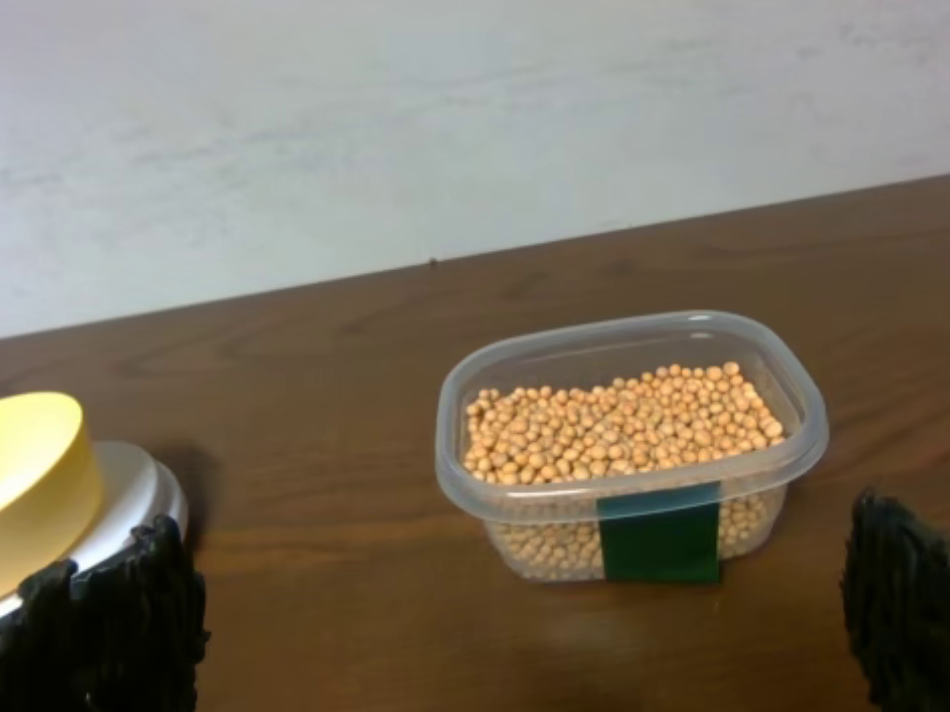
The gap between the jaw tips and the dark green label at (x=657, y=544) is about 7.2 inches.
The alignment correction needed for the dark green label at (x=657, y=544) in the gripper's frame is 2.4 inches to the right and 4.3 inches down.
